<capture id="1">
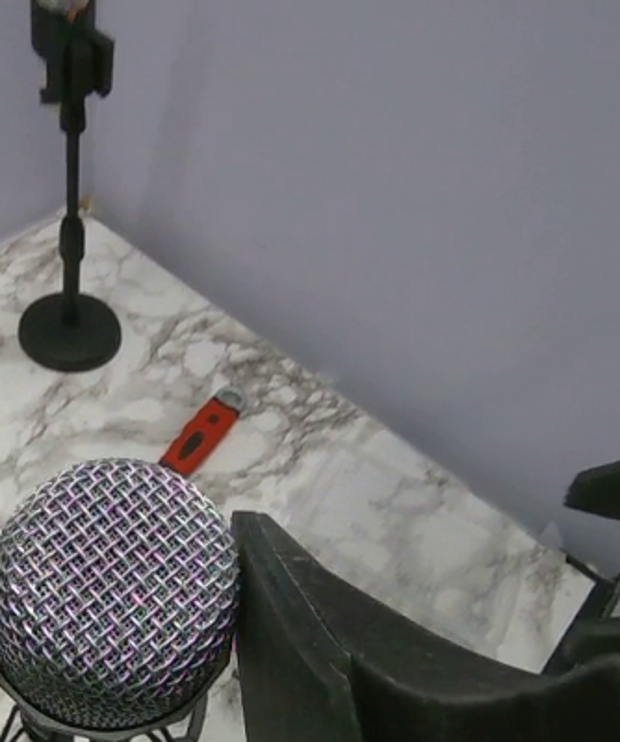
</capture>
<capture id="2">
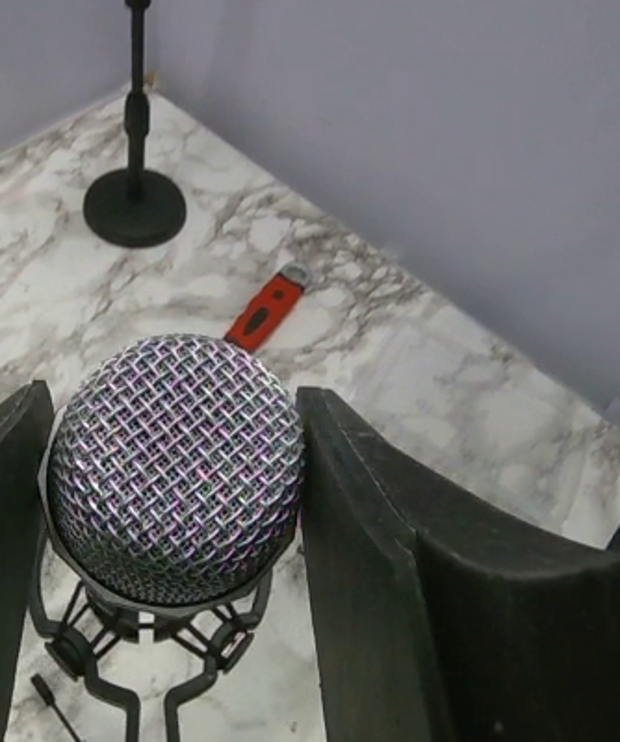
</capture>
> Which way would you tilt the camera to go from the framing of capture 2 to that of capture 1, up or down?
up
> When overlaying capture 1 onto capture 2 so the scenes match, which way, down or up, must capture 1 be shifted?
up
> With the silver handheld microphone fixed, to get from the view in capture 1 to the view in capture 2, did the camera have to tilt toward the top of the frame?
no
